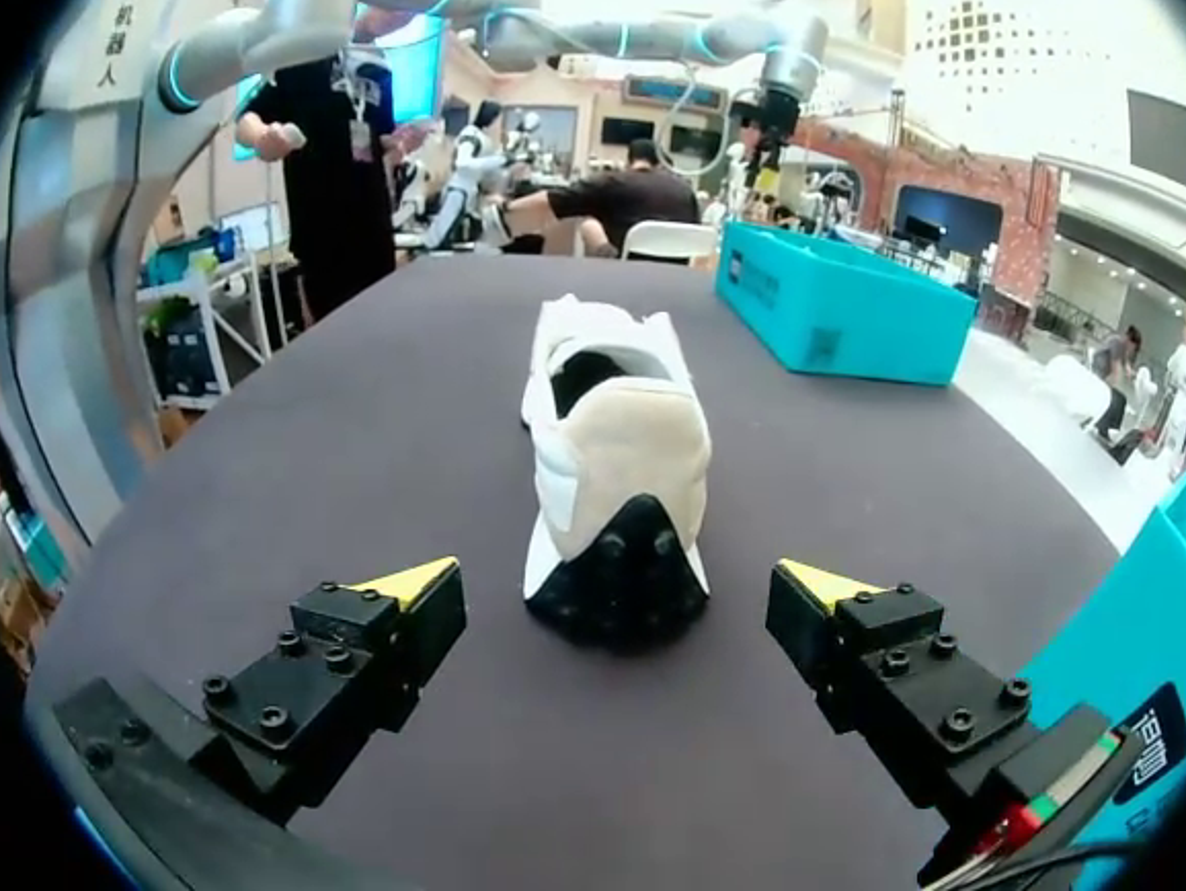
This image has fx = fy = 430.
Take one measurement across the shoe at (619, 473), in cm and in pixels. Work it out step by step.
Physical size ≈ 6.7 cm
Endpoints: (536, 473), (704, 473)
Apparent size = 704 - 536 = 168 px
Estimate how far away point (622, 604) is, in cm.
17.2
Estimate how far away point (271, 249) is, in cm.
155.0
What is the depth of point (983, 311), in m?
4.269
